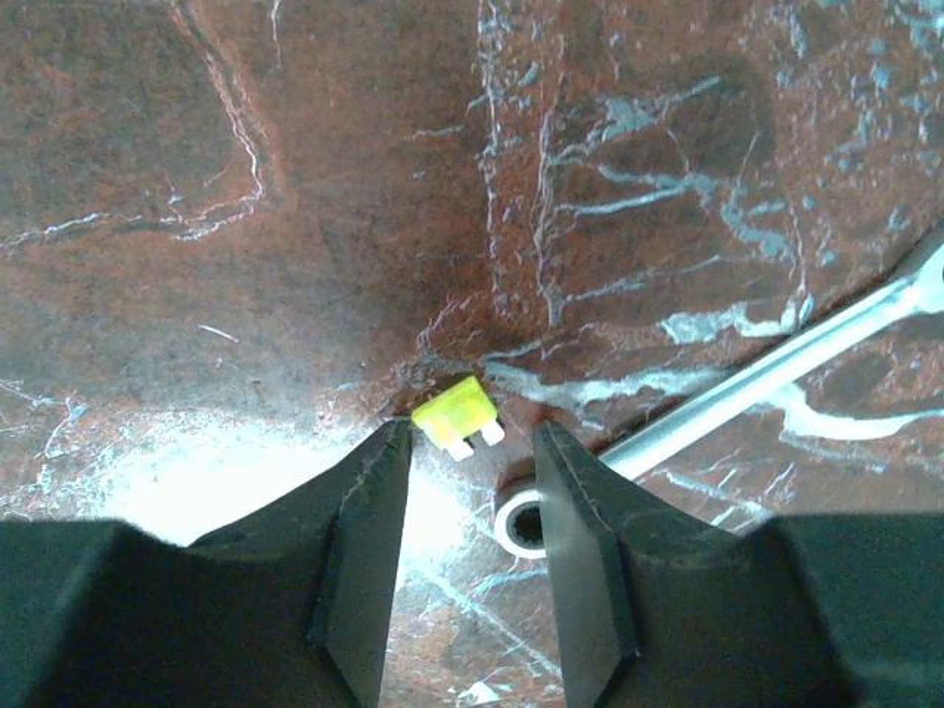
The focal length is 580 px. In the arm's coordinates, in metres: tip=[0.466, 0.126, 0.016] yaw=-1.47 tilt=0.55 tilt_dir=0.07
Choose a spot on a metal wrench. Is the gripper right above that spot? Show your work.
Metal wrench: at (738, 390)
Spot straight below the gripper: (453, 428)
Offset right in the image ≈ 0.071 m
Offset up in the image ≈ 0.012 m
Image right, in the arm's axes = (cos(yaw), sin(yaw)) = (cos(-1.47), sin(-1.47)) = (0.101, -0.995)
Image up, in the arm's axes = (-sin(yaw), cos(yaw)) = (0.995, 0.101)
Move = offset right · image right + offset up · image up = 0.071 · (0.101, -0.995) + 0.012 · (0.995, 0.101) = (0.019, -0.069) m
Goal = tip + move = (0.466, 0.126) + (0.019, -0.069) = (0.485, 0.057) m
Distance to move = √(0.019² + (-0.069)²) = 0.072 m
Lined up (within 0.02 m)? 0.072 ≥ 0.02, so no
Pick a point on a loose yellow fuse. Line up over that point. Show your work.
Loose yellow fuse: at (455, 415)
Spot straight below the gripper: (453, 428)
Offset right in the image ≈ 0.001 m
Offset up in the image ≈ 0.006 m
Image right, in the arm's axes = (cos(yaw), sin(yaw)) = (cos(-1.47), sin(-1.47)) = (0.101, -0.995)
Image up, in the arm's axes = (-sin(yaw), cos(yaw)) = (0.995, 0.101)
Move = offset right · image right + offset up · image up = 0.001 · (0.101, -0.995) + 0.006 · (0.995, 0.101) = (0.006, 0.000) m
Goal = tip + move = (0.466, 0.126) + (0.006, 0.000) = (0.472, 0.126) m
Distance to move = √(0.006² + 0.000²) = 0.006 m
Lined up to begin with (within 0.02 m)? 0.006 < 0.02, so yes
